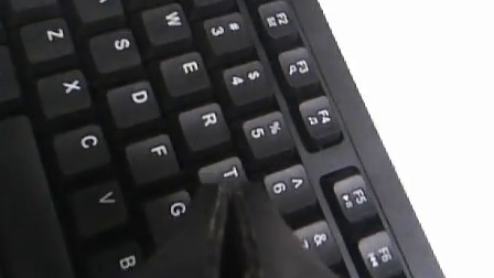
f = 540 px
Horizontal and vertical move so the jaws point at the keyboard at column 105, row 49?
a. left by 3.8 centimetres, down by 2.8 centimetres
b. left by 3.8 centimetres, up by 2.8 centimetres
c. right by 3.8 centimetres, down by 2.8 centimetres
d. right by 3.8 centimetres, up by 2.8 centimetres
b
how far forward along the approach axis is the keyboard at column 105, row 49 relative to the finger tips
a. 3.8 centimetres
b. 11.8 centimetres
c. 6.7 centimetres
c
